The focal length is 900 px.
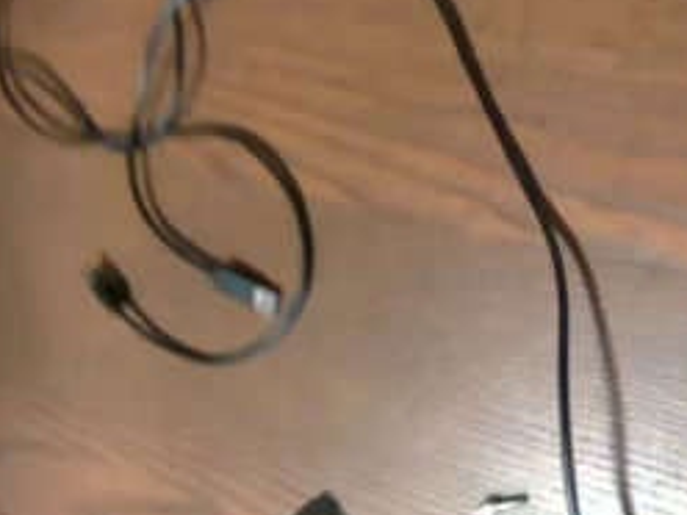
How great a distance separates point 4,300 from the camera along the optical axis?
2.023 feet

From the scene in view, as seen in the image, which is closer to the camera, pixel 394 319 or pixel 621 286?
pixel 621 286

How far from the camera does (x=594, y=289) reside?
14.98 inches

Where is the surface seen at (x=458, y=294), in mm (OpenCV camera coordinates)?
(55, 17, 421)

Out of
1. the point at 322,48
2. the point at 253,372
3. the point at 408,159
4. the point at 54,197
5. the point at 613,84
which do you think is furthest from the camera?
the point at 54,197

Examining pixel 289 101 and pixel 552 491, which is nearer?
pixel 552 491

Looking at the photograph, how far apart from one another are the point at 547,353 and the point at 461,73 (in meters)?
0.135

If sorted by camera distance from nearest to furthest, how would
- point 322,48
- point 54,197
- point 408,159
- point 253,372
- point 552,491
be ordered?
1. point 552,491
2. point 408,159
3. point 322,48
4. point 253,372
5. point 54,197

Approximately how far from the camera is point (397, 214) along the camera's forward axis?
0.440 m

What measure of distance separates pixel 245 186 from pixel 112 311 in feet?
0.404

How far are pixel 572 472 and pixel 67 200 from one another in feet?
1.135

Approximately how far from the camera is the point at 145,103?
538mm

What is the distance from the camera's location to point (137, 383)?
1.804 feet

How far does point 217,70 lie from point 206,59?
11mm

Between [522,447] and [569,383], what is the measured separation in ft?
0.127

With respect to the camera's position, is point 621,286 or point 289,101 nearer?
point 621,286

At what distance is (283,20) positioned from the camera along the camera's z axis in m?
0.477

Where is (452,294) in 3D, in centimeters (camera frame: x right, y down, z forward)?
(5.3, 1.7, 42.3)

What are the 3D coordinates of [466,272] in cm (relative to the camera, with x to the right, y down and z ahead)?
(5.8, 0.7, 41.8)

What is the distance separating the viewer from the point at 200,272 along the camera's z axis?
517 millimetres

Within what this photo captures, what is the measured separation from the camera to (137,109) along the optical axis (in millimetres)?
541

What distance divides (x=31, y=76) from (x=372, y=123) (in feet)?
0.823

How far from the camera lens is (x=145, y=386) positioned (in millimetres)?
547
